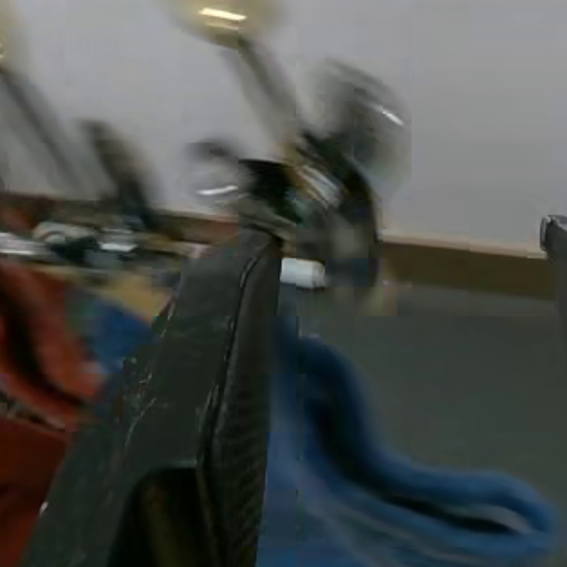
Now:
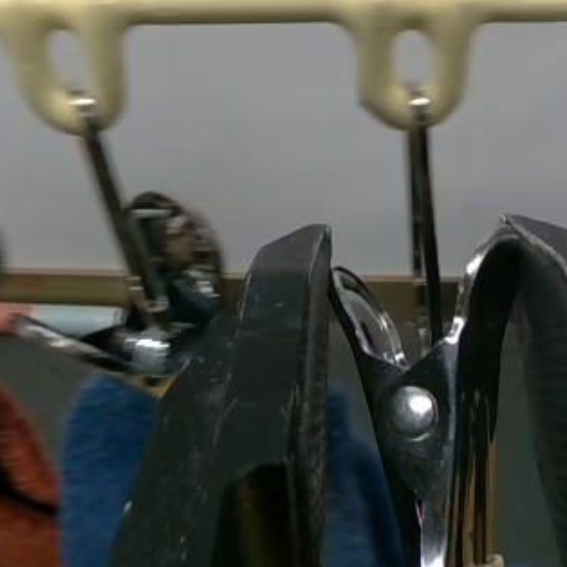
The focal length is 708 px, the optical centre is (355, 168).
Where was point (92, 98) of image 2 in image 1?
moved
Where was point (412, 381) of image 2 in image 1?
on the gripper
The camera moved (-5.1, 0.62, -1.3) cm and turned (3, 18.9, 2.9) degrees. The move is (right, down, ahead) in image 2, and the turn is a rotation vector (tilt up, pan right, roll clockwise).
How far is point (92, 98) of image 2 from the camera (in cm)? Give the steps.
Same point in image 1: it moved, so can't triangulate
Depth ≈ 13.1 cm
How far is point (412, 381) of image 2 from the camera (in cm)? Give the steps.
Same point in image 1: it moves with the camera, so can't triangulate
Depth ≈ 9.6 cm
